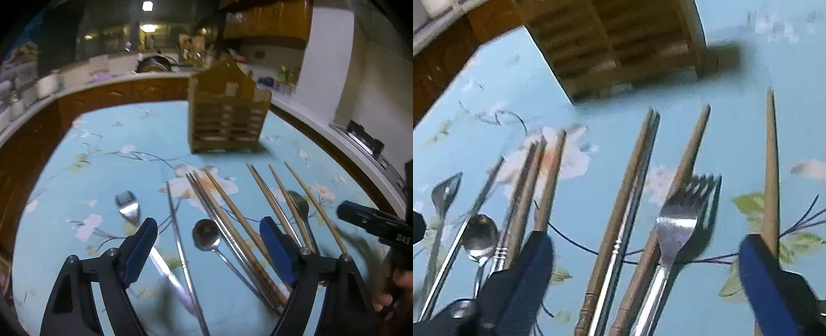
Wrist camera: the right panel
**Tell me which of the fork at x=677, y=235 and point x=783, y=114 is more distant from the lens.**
Point x=783, y=114 lies farther out.

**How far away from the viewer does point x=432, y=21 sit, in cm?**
Maybe 145.4 cm.

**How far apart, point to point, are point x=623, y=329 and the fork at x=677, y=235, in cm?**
Just about 5.5 cm.

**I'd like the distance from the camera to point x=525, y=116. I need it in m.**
Point x=525, y=116 sits about 0.365 m away.

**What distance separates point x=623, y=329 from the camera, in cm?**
Depth: 16.1 cm.

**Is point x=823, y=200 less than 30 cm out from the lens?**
yes

